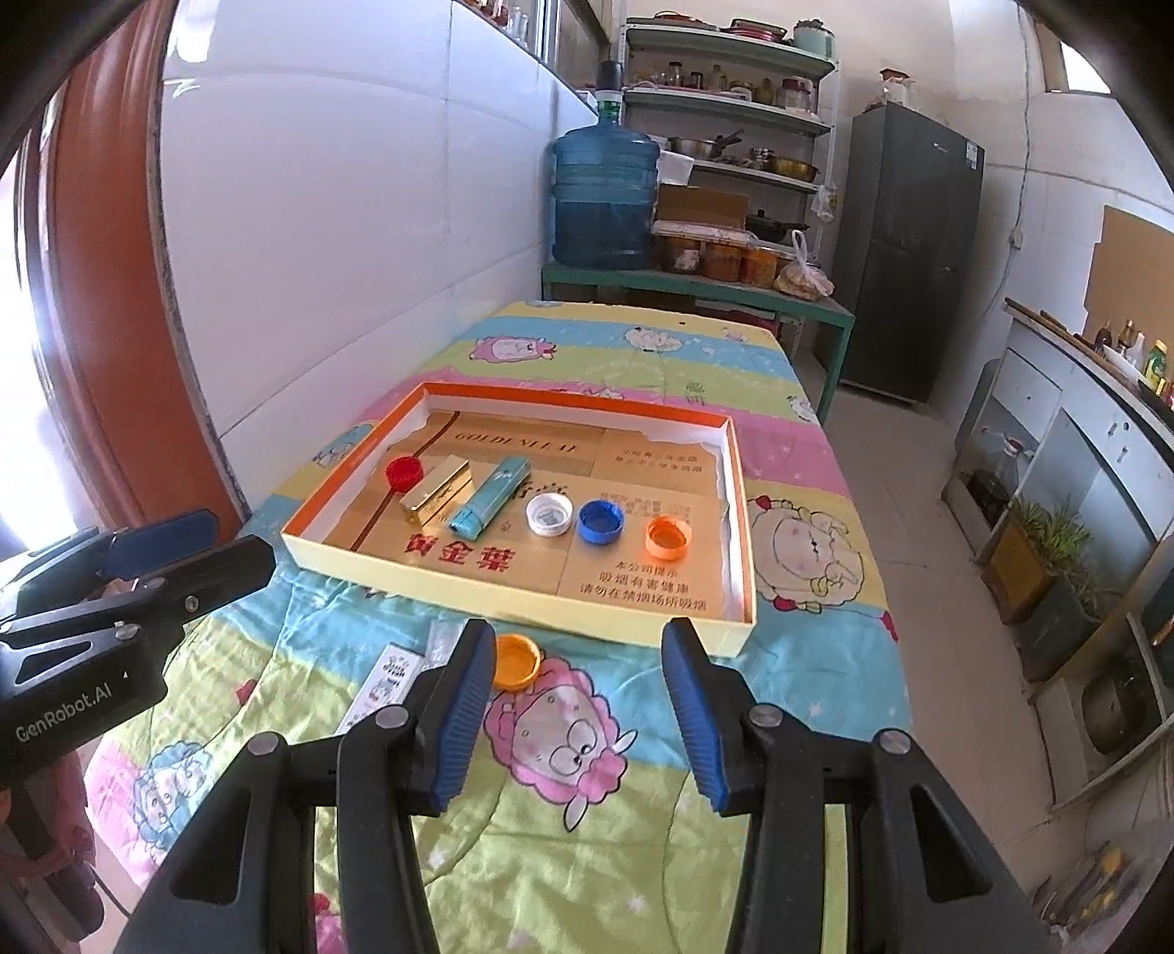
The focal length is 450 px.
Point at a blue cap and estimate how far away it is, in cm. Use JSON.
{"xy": [599, 522], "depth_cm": 30.9}
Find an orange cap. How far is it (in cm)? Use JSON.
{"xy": [669, 538], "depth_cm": 30.3}
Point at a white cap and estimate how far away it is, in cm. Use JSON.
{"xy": [549, 514], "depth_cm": 31.5}
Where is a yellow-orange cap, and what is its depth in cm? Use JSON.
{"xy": [515, 660], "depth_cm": 23.1}
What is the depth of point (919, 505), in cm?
121.1
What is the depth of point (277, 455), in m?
0.34
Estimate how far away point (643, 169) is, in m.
0.86
